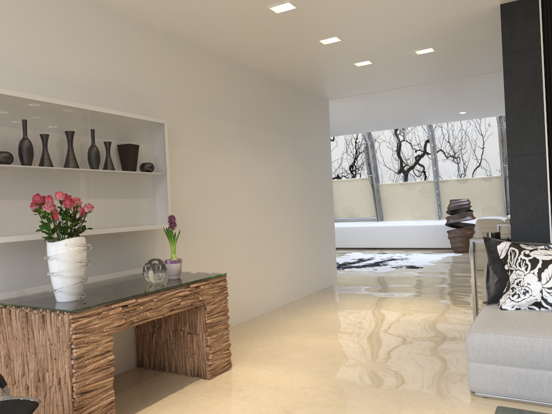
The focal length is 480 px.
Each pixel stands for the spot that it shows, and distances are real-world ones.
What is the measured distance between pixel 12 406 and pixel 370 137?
11.2 m

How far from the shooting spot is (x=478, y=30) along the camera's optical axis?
4.75 m

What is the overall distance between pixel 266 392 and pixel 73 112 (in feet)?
7.61

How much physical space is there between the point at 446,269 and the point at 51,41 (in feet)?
23.9

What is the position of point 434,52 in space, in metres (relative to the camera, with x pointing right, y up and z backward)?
(1.78, 1.74, -5.36)

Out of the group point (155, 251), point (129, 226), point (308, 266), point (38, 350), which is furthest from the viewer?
point (308, 266)

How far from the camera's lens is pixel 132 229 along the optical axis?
3.71m

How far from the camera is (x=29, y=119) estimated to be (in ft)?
9.89

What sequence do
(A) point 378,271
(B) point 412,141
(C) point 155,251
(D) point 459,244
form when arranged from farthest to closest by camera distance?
(B) point 412,141, (D) point 459,244, (A) point 378,271, (C) point 155,251

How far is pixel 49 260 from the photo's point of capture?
2.78 metres

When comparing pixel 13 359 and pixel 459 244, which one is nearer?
pixel 13 359

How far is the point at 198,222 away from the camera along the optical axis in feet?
15.3

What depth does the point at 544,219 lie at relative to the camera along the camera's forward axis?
13.1 feet

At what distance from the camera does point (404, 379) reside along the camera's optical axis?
11.0 feet

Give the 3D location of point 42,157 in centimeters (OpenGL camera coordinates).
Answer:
(-150, 32, -308)

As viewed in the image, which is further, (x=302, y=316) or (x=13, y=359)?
(x=302, y=316)

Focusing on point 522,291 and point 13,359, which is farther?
point 522,291

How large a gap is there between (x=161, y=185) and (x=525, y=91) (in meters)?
3.16

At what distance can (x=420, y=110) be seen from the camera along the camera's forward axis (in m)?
8.84

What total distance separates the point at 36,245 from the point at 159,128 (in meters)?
1.37

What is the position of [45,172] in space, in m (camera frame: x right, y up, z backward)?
(-1.49, 0.22, -3.09)

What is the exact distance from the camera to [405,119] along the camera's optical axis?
9.77 metres

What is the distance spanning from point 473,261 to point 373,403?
1977 millimetres
